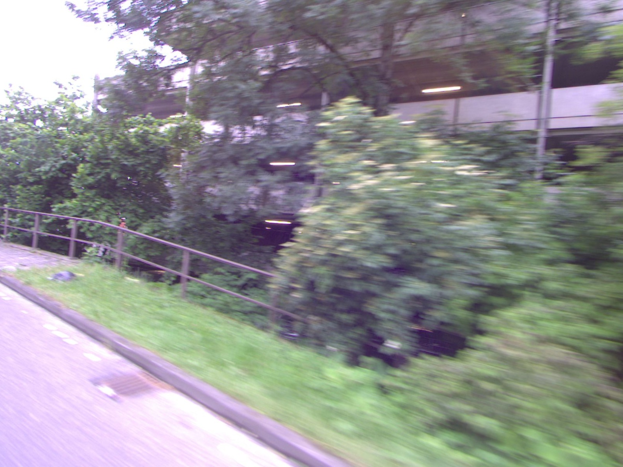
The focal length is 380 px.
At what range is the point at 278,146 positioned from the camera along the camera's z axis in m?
8.22

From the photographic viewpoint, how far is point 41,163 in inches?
462

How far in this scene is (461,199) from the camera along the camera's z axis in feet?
15.9

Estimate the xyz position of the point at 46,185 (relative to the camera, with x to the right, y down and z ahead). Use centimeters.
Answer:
(-810, -139, 1190)

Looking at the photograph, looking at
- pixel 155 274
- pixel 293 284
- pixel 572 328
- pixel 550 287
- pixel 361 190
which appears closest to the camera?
pixel 572 328

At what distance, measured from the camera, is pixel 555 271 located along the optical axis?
520 centimetres

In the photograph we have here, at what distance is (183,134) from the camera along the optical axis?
49.7 feet

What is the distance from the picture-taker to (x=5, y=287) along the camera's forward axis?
688 cm

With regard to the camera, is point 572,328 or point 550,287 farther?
point 550,287

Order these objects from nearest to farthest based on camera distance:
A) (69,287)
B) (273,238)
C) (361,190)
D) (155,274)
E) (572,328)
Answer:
(572,328) → (361,190) → (69,287) → (155,274) → (273,238)

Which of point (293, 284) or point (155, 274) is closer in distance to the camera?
point (293, 284)

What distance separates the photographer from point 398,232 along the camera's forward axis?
5021 mm

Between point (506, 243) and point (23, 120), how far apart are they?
47.0 ft

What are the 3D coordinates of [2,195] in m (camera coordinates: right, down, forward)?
(-9.70, -1.13, 12.26)

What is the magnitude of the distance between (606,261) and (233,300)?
6.65 meters

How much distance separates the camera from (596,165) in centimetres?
495

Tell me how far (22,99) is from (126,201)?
6.28 m

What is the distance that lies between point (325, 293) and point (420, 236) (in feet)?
5.43

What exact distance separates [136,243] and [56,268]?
359cm

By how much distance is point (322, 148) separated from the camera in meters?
5.69

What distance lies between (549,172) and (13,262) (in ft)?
36.5

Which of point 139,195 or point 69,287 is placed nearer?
point 69,287

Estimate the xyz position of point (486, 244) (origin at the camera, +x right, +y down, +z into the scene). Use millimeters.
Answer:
(1902, 119, 4149)
